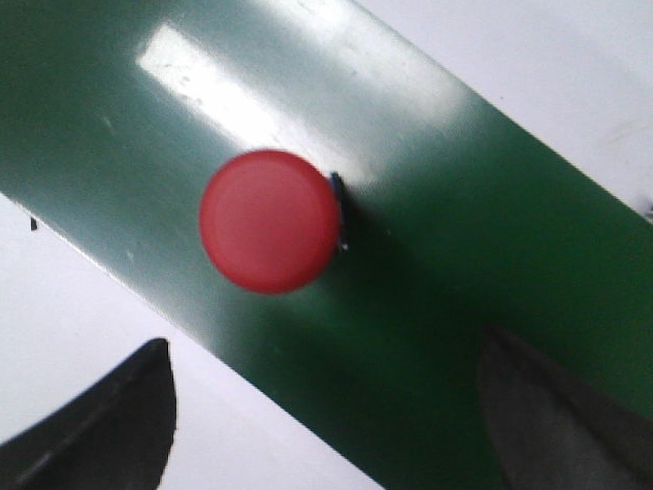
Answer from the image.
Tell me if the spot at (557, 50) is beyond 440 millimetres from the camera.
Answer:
no
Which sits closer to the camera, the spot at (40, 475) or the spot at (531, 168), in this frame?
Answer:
The spot at (40, 475), I think.
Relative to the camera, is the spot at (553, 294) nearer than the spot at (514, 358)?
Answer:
no
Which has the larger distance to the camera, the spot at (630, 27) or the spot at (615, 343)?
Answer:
That's the spot at (630, 27).
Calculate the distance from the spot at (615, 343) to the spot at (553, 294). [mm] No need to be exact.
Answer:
I get 30 millimetres.
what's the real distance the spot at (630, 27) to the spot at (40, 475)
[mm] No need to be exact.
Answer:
About 306 millimetres.
